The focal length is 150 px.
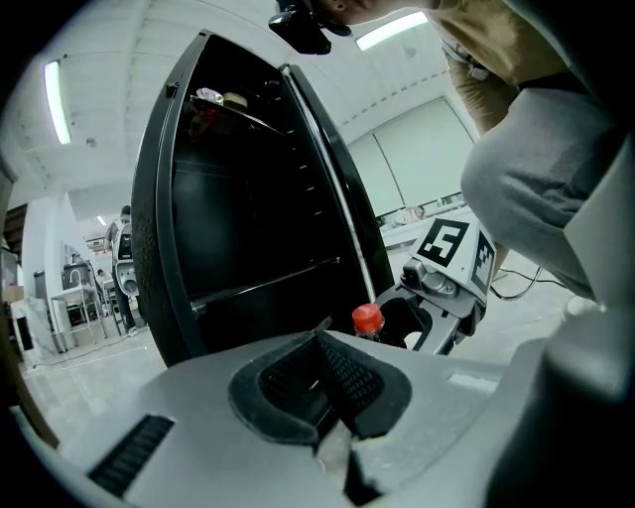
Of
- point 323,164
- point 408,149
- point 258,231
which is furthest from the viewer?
point 408,149

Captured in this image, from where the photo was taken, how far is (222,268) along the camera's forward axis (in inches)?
15.26

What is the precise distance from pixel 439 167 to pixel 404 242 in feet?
5.744

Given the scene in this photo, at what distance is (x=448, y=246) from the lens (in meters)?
0.121

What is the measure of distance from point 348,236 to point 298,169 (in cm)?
23.9

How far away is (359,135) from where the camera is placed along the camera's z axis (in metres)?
2.945

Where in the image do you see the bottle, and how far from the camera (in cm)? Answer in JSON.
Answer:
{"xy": [368, 320], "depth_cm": 12.5}

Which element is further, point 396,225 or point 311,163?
point 396,225

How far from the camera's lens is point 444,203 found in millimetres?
2438

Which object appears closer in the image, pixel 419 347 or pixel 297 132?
pixel 419 347

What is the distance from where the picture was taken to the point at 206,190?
377mm

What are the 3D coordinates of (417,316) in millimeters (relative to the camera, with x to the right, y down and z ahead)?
(115, 72, 150)

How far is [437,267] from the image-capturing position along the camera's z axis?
0.128 m

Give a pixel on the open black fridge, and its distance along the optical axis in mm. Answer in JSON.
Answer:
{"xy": [248, 198], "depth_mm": 484}

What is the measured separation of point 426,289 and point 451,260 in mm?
44

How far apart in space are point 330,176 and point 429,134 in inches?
146.92

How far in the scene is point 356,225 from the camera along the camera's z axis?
0.355 m

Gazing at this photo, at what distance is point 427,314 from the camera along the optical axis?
129 millimetres

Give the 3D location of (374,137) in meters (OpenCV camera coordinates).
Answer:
(1.290, -2.727, 2.847)
